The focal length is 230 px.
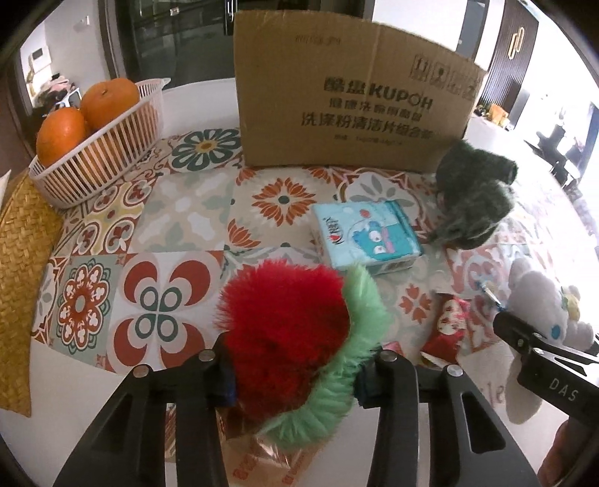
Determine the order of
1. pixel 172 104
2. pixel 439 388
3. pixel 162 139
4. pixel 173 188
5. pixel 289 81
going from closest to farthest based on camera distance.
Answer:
pixel 439 388
pixel 289 81
pixel 173 188
pixel 162 139
pixel 172 104

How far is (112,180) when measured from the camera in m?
0.204

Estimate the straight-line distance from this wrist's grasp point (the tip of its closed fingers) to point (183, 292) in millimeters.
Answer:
82

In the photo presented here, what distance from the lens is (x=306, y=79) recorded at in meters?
0.136

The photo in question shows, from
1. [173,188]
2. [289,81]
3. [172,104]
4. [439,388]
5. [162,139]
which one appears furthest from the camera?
[172,104]

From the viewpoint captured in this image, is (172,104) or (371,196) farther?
(172,104)

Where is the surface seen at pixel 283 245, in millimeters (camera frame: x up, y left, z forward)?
(7, 10, 171)

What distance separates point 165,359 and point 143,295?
53 millimetres

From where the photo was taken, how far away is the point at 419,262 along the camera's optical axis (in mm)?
170

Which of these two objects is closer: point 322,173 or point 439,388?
point 439,388

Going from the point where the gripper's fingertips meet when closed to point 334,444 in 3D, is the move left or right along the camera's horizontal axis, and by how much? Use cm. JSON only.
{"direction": "right", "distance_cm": 2.3}

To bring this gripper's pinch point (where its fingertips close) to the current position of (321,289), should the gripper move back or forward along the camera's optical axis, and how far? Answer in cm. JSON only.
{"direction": "back", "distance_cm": 4.0}

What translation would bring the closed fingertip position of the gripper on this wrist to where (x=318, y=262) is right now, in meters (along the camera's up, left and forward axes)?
(0.030, -0.016, 0.035)

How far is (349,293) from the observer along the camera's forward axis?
8.3 cm

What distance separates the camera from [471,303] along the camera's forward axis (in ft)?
0.495

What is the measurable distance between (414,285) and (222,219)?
0.529 ft

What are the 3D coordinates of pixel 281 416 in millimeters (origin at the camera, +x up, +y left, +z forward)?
(-59, 6, 68)

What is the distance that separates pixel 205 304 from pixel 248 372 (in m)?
0.083

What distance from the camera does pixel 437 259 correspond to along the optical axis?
17.2 centimetres

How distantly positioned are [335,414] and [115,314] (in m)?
0.168

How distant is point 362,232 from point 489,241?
17.5 cm

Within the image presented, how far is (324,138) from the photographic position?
0.188 m

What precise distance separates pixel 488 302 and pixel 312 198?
0.190m

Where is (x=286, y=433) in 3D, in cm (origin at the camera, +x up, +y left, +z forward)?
(-6.5, 0.4, 6.6)

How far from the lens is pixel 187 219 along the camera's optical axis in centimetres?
18.1

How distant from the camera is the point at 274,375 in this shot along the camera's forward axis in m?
0.073

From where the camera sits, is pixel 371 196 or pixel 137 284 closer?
pixel 137 284
